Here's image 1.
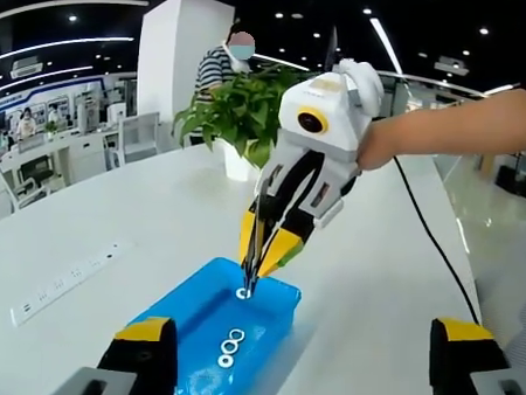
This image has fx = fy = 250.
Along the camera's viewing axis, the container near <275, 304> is 273 millimetres out.
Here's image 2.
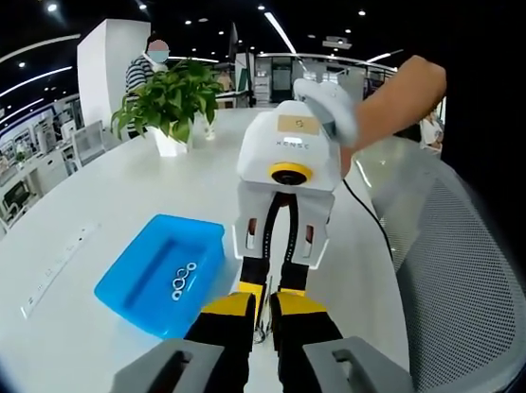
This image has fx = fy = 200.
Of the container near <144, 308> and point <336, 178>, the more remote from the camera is the container near <144, 308>.
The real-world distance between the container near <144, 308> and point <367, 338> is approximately 277 millimetres.
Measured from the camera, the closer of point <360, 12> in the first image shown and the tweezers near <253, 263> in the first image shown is the tweezers near <253, 263> in the first image shown.
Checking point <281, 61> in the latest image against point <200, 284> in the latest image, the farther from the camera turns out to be point <281, 61> in the latest image.
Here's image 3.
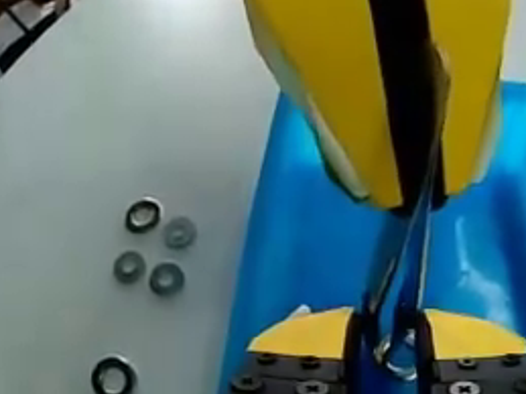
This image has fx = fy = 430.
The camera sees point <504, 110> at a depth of 167 millimetres.
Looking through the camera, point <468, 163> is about 62 millimetres away.
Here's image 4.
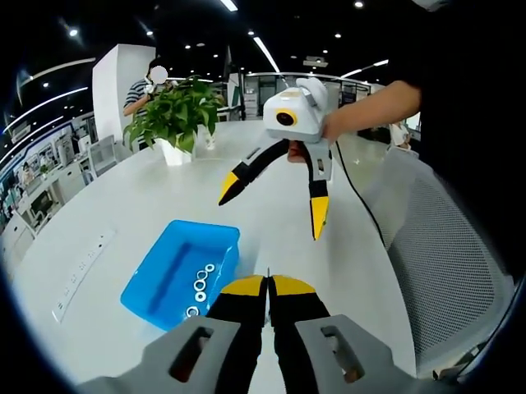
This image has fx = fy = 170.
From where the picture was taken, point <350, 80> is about 4578 millimetres away.
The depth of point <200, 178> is 511 millimetres.
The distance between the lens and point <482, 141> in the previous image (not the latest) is 61 millimetres.
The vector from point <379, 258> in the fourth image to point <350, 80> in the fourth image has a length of 6702 millimetres.
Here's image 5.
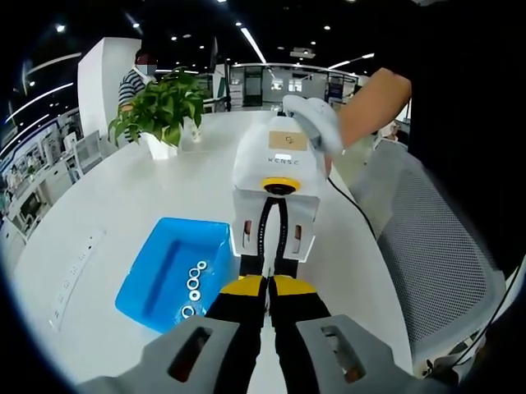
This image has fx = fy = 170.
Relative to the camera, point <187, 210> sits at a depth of 342 millimetres.
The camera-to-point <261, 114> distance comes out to 1348 millimetres.
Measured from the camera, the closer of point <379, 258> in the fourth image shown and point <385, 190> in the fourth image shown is point <379, 258> in the fourth image shown.
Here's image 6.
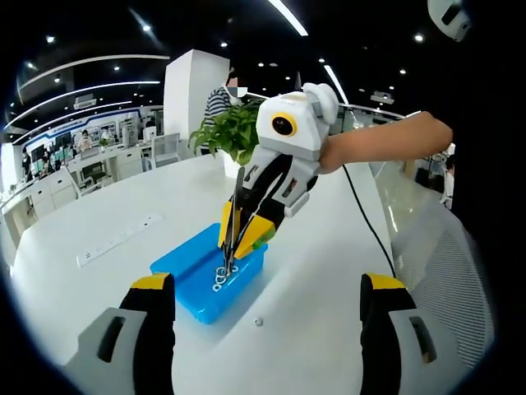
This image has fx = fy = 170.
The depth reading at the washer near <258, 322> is 197 millimetres.
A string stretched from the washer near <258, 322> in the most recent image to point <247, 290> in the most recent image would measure 61 millimetres.
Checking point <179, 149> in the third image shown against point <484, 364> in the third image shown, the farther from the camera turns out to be point <179, 149> in the third image shown.
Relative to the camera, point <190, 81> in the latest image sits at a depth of 2423 millimetres.
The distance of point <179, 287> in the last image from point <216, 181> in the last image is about 531 millimetres.
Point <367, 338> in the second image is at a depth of 163 millimetres.
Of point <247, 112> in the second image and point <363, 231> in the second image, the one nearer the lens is point <363, 231> in the second image.
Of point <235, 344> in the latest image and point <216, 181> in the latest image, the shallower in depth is point <235, 344> in the latest image.
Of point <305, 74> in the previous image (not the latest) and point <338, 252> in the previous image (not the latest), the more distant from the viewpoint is point <305, 74> in the previous image (not the latest).
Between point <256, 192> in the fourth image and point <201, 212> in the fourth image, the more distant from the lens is point <256, 192> in the fourth image.
